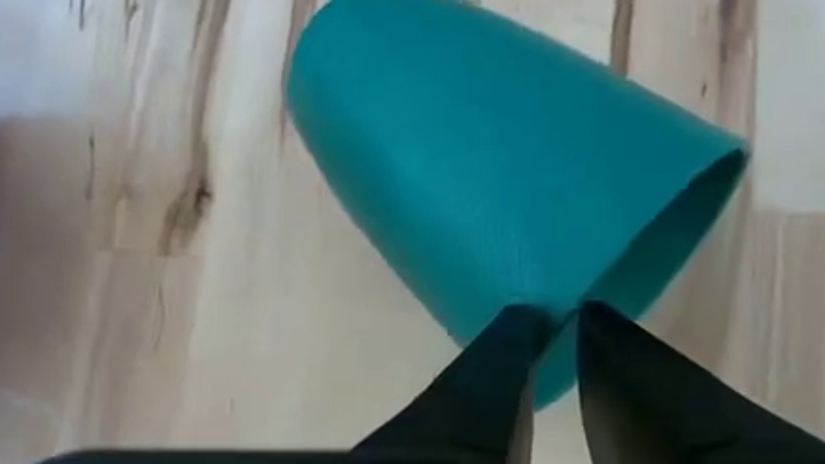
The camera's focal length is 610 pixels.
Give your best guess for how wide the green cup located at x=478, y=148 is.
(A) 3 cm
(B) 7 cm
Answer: (B) 7 cm
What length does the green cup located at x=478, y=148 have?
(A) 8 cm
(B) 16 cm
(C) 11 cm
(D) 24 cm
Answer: (C) 11 cm
